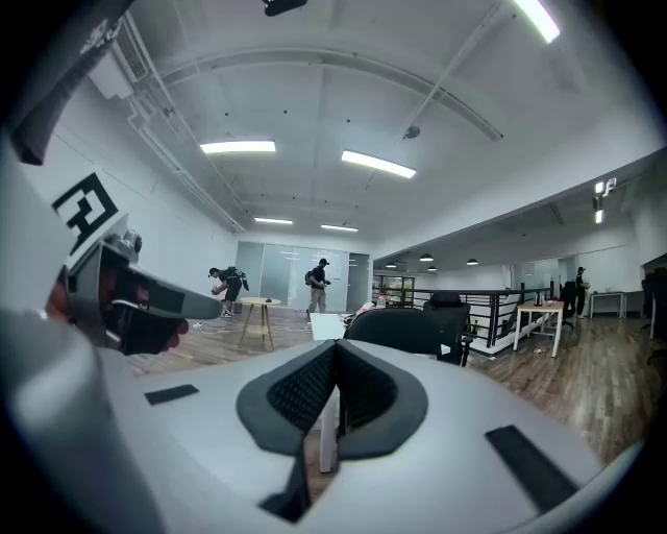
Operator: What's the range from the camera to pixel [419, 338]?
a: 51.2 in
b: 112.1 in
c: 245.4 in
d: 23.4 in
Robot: d
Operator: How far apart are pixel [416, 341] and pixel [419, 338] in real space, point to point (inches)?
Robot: 0.8 in
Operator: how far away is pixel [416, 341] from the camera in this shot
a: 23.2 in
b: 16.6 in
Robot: a
